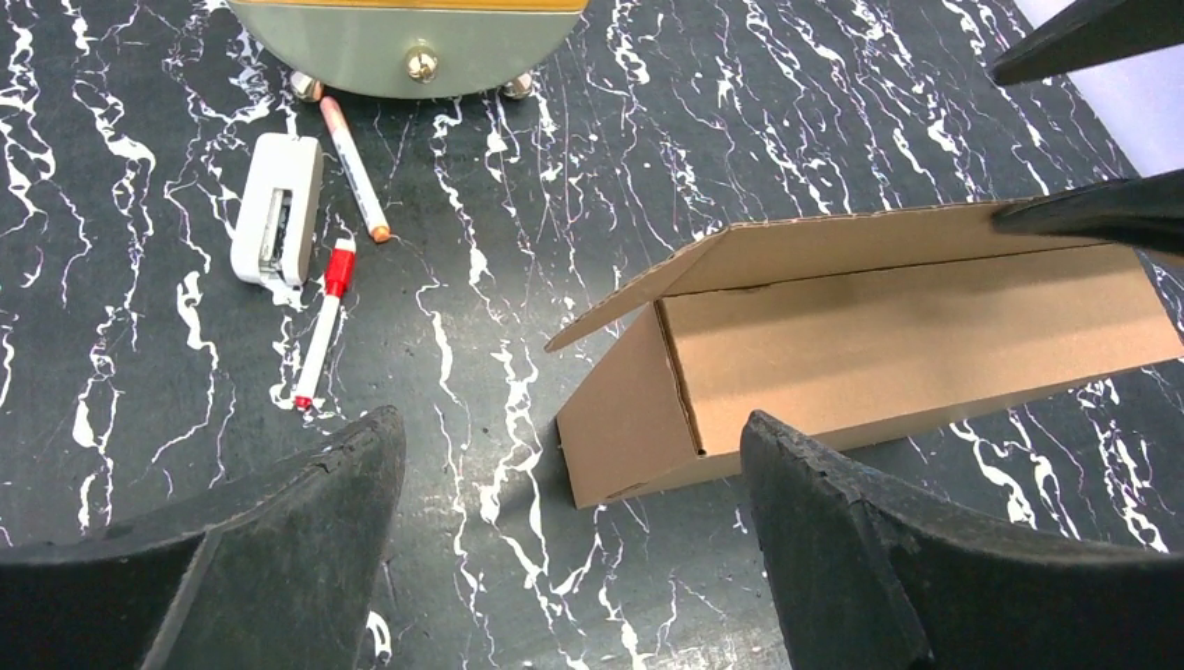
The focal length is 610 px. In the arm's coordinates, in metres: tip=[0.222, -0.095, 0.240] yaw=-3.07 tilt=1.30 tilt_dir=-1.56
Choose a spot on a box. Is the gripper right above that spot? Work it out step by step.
Box: pixel (885, 324)
Where the gripper would land: (484, 525)
Gap right in the picture ≈ 0.139 m
Gap up in the picture ≈ 0.060 m
Picture right, in the arm's axes = (cos(yaw), sin(yaw)) = (cos(-3.07), sin(-3.07)) = (-0.997, -0.072)
Picture up, in the arm's axes = (-sin(yaw), cos(yaw)) = (0.072, -0.997)
Move = gap right × picture right + gap up × picture up = 0.139 × (-0.997, -0.072) + 0.060 × (0.072, -0.997) = (-0.134, -0.070) m
New position = tip + move = (0.222, -0.095) + (-0.134, -0.070) = (0.088, -0.165) m
Length of the move = √((-0.134)² + (-0.070)²) = 0.151 m
Lined up (within 0.02 m)? 0.151 ≥ 0.02, so no
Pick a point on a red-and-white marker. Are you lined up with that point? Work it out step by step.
Red-and-white marker: pixel (338, 271)
Where the gripper would land: (484, 525)
Gap right in the picture ≈ -0.104 m
Gap up in the picture ≈ 0.150 m
Picture right, in the arm's axes = (cos(yaw), sin(yaw)) = (cos(-3.07), sin(-3.07)) = (-0.997, -0.072)
Picture up, in the arm's axes = (-sin(yaw), cos(yaw)) = (0.072, -0.997)
Move = gap right × picture right + gap up × picture up = -0.104 × (-0.997, -0.072) + 0.150 × (0.072, -0.997) = (0.114, -0.142) m
New position = tip + move = (0.222, -0.095) + (0.114, -0.142) = (0.336, -0.237) m
Length of the move = √(0.114² + (-0.142)²) = 0.182 m
Lined up (within 0.02 m)? 0.182 ≥ 0.02, so no
